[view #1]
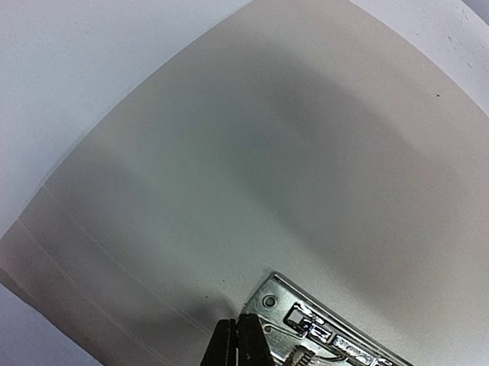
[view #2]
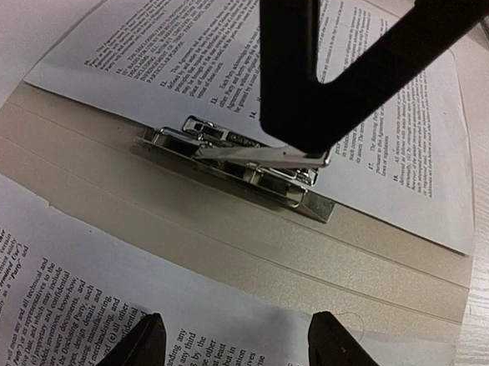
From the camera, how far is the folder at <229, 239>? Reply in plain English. From where the picture was taken, the folder at <229, 239> is about 4.9 inches away.
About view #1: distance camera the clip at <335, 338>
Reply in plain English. The distance from the camera to the clip at <335, 338> comes out to 4.1 inches.
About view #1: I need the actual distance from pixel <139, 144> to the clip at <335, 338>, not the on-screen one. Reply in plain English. The estimated distance from the clip at <335, 338> to pixel <139, 144> is 4.8 inches.
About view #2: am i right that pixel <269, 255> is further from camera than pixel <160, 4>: Nope.
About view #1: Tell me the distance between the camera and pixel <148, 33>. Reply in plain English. The camera sees pixel <148, 33> at a depth of 5.6 inches.
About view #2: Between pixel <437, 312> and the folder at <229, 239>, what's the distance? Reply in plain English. As the crow flies, pixel <437, 312> to the folder at <229, 239> is 4.9 inches.
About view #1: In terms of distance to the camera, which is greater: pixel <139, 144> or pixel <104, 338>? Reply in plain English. Depth comparison of pixel <139, 144> and pixel <104, 338>: the farther is pixel <139, 144>.
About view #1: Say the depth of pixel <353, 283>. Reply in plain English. By my estimate, pixel <353, 283> is 4.5 inches from the camera.
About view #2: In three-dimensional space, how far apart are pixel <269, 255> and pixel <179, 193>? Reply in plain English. Pixel <269, 255> and pixel <179, 193> sit about 2.0 inches from each other.
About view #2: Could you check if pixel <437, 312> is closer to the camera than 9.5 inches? Yep.
